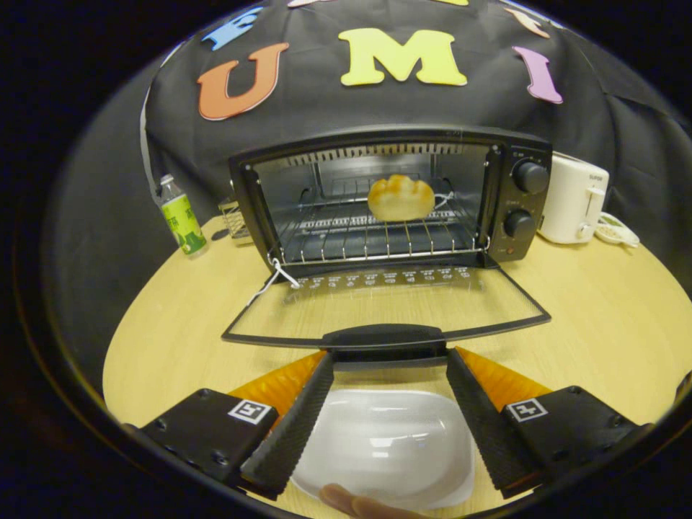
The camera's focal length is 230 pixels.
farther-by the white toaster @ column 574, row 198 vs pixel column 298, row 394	0.106m
